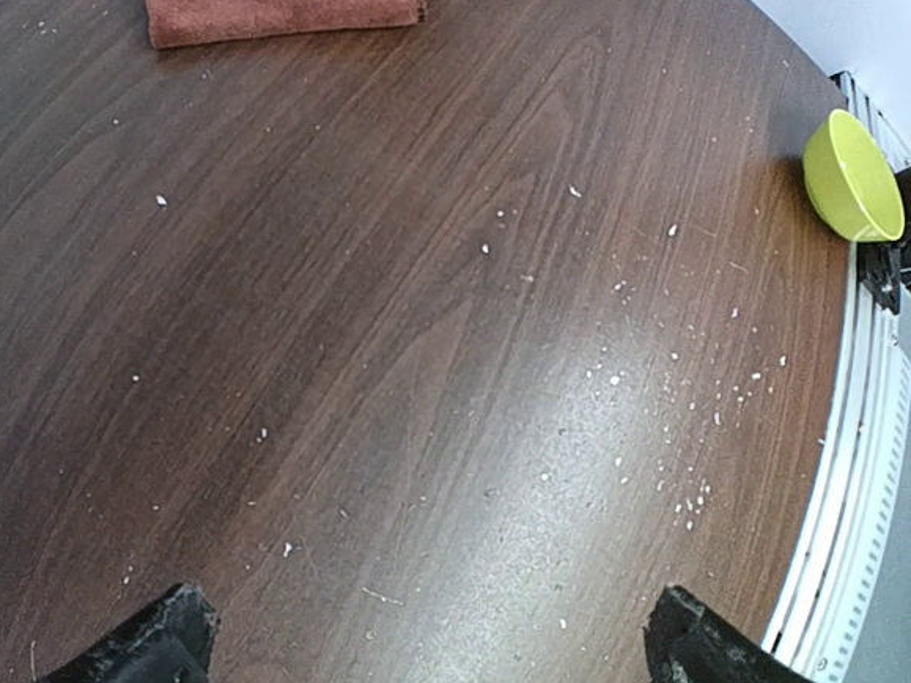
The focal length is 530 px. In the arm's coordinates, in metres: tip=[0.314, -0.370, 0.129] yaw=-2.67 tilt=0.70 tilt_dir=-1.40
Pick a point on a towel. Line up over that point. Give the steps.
Towel: pixel (203, 0)
Spot straight below the gripper: (356, 548)
Gap right in the image ~ -0.094 m
Gap up in the image ~ 0.253 m
Image right, in the arm's axes = (cos(yaw), sin(yaw)) = (cos(-2.67), sin(-2.67)) = (-0.891, -0.454)
Image up, in the arm's axes = (-sin(yaw), cos(yaw)) = (0.454, -0.891)
Move = gap right * image right + gap up * image up = -0.094 * (-0.891, -0.454) + 0.253 * (0.454, -0.891) = (0.199, -0.183) m
Goal = tip + move = (0.314, -0.370) + (0.199, -0.183) = (0.513, -0.553) m
Distance to move = sqrt(0.199**2 + (-0.183)**2) = 0.270 m
Lined up already (within 0.02 m)? 0.270 >= 0.02, so no
